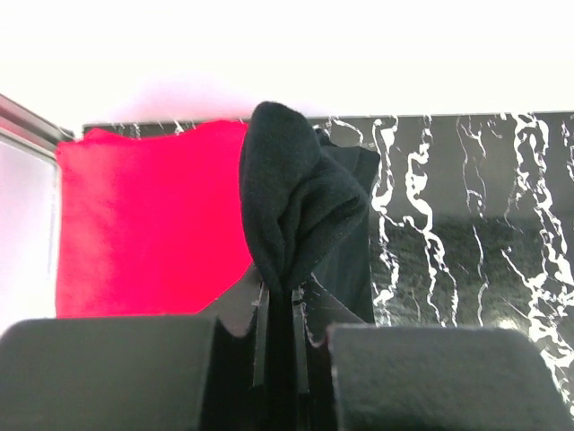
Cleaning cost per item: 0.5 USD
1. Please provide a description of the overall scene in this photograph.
A dark gripper is pinching a piece of dark fabric above a black surface with white, marble-like veins. A bright red piece of fabric lies to the left, and a plain white area extends across the top of the view.
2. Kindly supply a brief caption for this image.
Gripper holding dark fabric beside red fabric
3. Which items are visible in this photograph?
A red cloth, a dark cloth, a black gripper and a black surface with white veins are visible.
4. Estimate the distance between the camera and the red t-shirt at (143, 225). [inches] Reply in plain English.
The camera is 14.0 in from the red t-shirt at (143, 225).
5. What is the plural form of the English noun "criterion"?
Criteria
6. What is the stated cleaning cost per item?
0.5 USD
